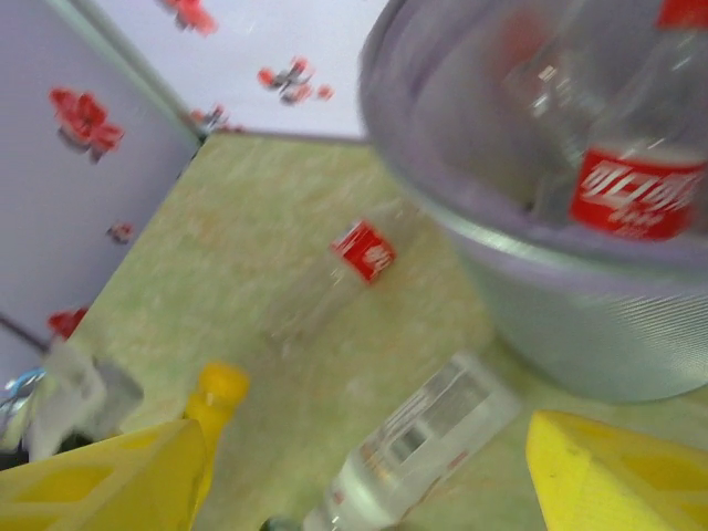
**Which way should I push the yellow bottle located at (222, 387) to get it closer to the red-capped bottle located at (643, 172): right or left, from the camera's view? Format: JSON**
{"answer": "right"}

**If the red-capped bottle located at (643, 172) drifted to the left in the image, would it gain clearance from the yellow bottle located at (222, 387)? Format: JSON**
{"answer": "no"}

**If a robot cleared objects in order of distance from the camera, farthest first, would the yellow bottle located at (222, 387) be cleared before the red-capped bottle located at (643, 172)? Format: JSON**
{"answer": "yes"}

